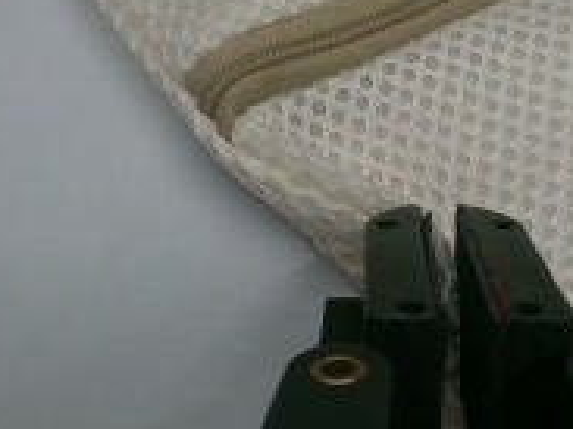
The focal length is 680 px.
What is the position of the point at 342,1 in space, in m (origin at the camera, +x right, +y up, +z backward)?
(0.012, 0.043, -0.140)

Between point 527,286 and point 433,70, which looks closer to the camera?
point 527,286

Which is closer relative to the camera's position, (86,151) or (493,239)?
(493,239)

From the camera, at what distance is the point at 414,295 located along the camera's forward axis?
3.10 inches

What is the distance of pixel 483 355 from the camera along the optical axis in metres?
0.078

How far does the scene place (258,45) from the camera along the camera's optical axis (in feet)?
0.409

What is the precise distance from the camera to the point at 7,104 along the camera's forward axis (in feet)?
0.452

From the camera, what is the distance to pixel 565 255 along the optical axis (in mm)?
110

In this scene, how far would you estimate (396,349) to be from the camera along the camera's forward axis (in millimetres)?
75

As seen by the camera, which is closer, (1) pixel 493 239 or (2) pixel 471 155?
(1) pixel 493 239

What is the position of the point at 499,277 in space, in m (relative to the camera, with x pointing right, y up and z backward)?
(0.026, -0.008, -0.081)

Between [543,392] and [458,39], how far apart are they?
0.082m

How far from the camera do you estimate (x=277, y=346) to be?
0.367ft

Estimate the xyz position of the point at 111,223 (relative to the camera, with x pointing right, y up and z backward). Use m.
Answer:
(-0.030, -0.002, -0.124)

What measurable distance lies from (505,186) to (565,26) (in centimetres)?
4.4

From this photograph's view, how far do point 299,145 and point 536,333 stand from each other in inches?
2.28

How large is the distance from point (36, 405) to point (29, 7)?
0.278ft

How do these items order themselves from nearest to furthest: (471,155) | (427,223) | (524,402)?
(524,402), (427,223), (471,155)

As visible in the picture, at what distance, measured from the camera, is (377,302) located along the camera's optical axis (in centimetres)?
7.8

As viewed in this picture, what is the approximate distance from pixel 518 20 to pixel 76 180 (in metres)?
0.093

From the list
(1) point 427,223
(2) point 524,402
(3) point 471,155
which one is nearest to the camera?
(2) point 524,402

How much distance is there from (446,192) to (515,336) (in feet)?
0.154

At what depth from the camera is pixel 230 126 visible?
119mm
